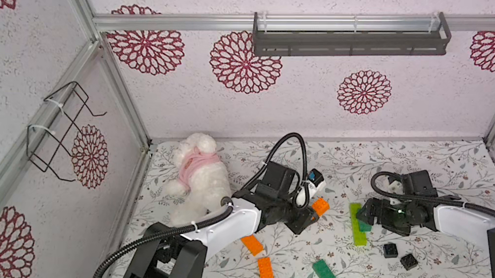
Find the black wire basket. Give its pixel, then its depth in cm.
(41, 144), 73.6 cm
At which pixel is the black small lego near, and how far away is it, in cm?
(409, 262), 94.1 cm
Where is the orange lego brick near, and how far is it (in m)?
(267, 277), 0.915 m
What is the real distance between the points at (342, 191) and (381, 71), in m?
0.379
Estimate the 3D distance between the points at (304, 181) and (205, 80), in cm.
50.4
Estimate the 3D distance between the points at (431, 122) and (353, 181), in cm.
35.8
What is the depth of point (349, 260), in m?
0.960
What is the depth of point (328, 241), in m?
0.997
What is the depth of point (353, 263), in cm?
96.0
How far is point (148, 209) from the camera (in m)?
1.069
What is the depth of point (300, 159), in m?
1.186
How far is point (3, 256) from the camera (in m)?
0.689
